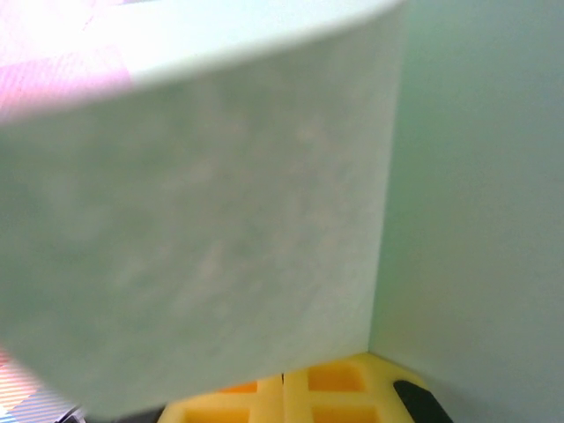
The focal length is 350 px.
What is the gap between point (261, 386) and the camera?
0.062 m

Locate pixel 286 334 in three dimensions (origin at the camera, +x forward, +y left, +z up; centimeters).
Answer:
(6.1, -0.2, -2.2)

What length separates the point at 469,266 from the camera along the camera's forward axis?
0.159ft

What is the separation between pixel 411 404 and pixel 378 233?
28 mm

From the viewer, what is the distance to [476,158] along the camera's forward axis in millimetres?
41

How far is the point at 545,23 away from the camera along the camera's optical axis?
0.031 metres

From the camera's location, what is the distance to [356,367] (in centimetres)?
6.8

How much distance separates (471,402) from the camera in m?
0.062

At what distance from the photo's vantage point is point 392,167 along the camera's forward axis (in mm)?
49

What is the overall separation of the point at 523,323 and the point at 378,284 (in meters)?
0.022

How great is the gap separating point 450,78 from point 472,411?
0.059 meters

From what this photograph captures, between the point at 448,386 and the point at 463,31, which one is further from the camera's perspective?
the point at 448,386

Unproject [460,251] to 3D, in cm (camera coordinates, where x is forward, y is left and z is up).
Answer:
(4.8, -2.6, -0.5)

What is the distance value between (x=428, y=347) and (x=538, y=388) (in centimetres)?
1.6

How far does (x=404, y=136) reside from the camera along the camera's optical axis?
0.045 meters
